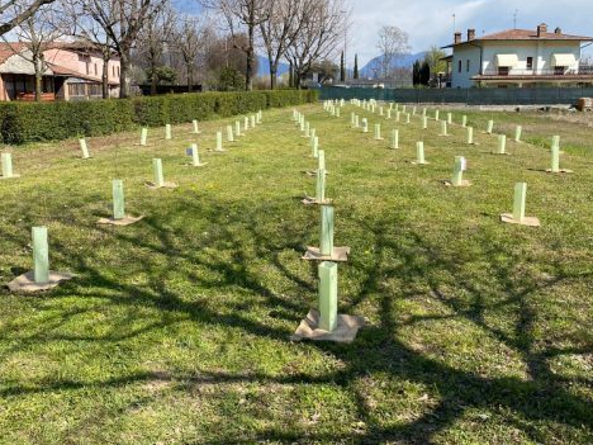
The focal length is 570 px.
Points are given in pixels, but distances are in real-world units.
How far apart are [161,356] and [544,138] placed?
1939cm

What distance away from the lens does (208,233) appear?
22.7 ft

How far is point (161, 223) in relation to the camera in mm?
7384

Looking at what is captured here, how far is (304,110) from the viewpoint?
38392 mm

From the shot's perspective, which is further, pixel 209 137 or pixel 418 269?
pixel 209 137

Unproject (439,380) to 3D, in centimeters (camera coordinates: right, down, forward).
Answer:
(91, 101, 361)

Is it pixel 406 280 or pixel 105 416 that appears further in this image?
pixel 406 280

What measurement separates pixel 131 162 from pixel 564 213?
898 cm

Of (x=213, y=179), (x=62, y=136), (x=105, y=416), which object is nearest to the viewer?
(x=105, y=416)

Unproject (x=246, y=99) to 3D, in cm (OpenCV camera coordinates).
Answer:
(-304, -748, 3453)

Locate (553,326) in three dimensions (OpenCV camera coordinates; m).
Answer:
(2.01, 0.81, 4.42)

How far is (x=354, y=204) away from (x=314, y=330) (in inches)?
169

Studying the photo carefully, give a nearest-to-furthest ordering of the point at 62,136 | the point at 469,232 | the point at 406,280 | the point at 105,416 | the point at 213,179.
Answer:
the point at 105,416 < the point at 406,280 < the point at 469,232 < the point at 213,179 < the point at 62,136

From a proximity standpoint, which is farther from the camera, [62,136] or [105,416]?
[62,136]

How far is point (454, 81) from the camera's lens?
7324cm

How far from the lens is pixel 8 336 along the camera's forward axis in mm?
4193

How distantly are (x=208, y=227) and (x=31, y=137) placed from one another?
12.1 m

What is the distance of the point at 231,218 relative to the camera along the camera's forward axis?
7.61 metres

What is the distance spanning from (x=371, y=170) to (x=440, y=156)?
121 inches

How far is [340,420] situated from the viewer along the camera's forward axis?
3.18m

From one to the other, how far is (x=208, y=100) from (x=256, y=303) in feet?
82.4

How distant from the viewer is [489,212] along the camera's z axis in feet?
25.9

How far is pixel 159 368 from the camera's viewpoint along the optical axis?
3.73 meters
